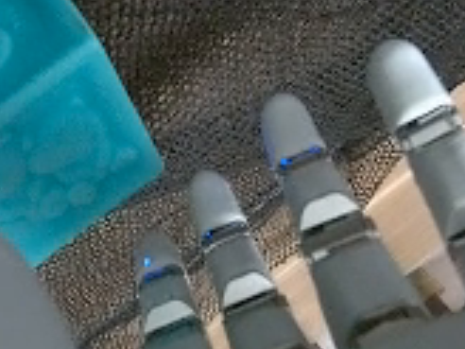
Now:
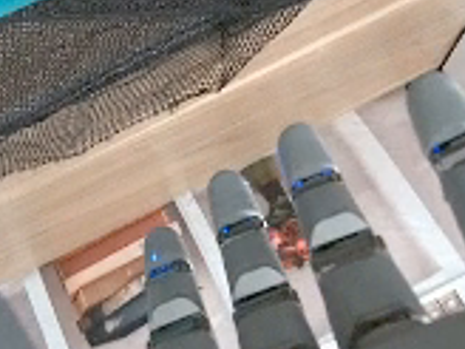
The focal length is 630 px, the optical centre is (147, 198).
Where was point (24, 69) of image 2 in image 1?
[124, 257]
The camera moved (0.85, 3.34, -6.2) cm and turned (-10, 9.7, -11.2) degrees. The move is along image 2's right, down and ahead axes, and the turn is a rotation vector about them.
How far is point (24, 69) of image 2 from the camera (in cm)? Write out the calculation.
In image 1: (124, 257)
Lens distortion: small, but non-square pixels can throw off triangulation
Estimated depth ~ 35.3 cm
